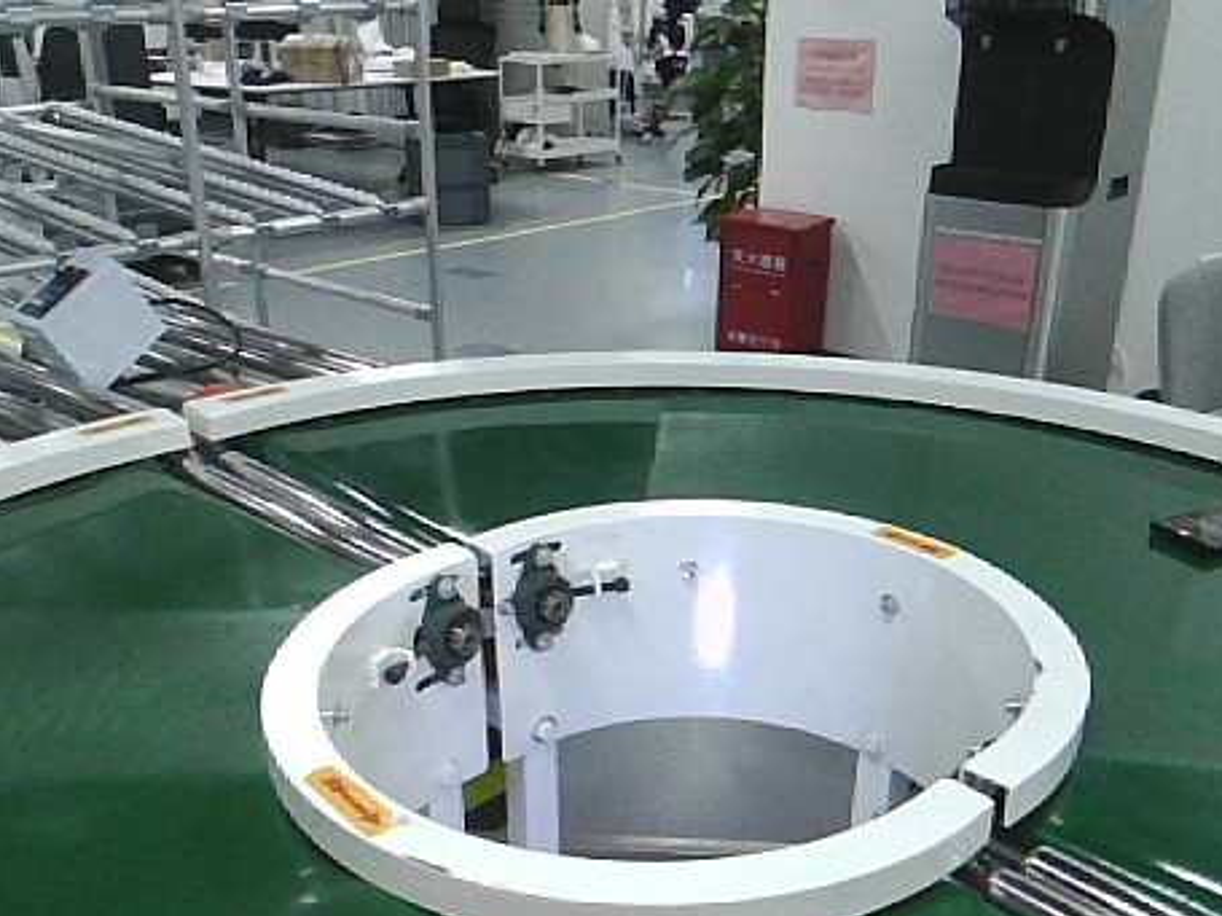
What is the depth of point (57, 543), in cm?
132.9
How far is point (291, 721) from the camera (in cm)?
93.0
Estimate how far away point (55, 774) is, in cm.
94.6
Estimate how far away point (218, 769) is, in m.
0.943
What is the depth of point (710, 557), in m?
1.291
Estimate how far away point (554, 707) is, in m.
1.320
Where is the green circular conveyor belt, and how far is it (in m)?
(38, 855), 0.869 m
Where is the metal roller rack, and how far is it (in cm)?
(189, 178), 239.5 cm
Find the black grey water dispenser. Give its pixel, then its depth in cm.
(1024, 267), 331.2 cm
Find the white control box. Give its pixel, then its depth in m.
(92, 321), 1.906 m
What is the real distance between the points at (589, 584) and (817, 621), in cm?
22.5
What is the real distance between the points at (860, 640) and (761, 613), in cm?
10.4
